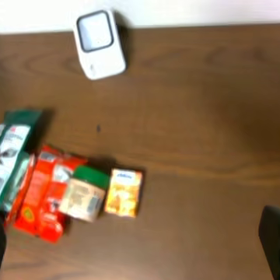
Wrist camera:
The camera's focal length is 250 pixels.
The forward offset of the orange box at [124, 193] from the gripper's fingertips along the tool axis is 28 cm.
